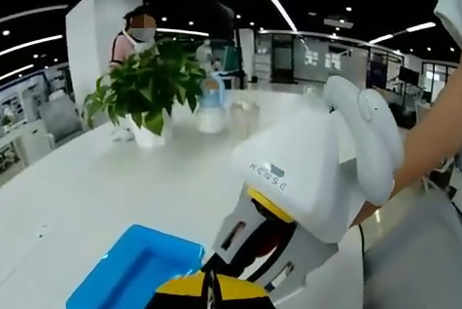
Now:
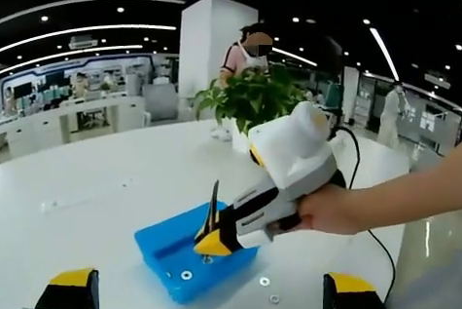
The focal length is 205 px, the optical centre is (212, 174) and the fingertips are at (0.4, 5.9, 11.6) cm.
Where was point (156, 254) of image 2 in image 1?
out of view
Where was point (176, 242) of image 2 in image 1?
[114, 289]
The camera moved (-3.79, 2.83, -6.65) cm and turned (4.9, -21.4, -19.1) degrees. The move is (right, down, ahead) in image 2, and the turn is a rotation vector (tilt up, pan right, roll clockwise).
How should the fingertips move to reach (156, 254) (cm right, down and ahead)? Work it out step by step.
In image 1: out of view, so can't triangulate
Estimated depth: about 31.0 cm
Right of the camera: about -9.3 cm
Down from the camera: about 13.2 cm
From the fingertips = (right, down, depth) - fingertips = (-9.3, 13.2, 31.0) - (0.4, 5.9, 11.6) = (-9.7, 7.3, 19.4) cm
Would the fingertips close on that exact spot? no
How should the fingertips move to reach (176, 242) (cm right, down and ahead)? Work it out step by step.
In image 1: (114, 289)
Lens distortion: too large to triangulate
Estimated depth: about 33.6 cm
Right of the camera: about -6.3 cm
Down from the camera: about 11.7 cm
From the fingertips = (right, down, depth) - fingertips = (-6.3, 11.7, 33.6) - (0.4, 5.9, 11.6) = (-6.7, 5.8, 22.0) cm
Would the fingertips close on that exact spot? no
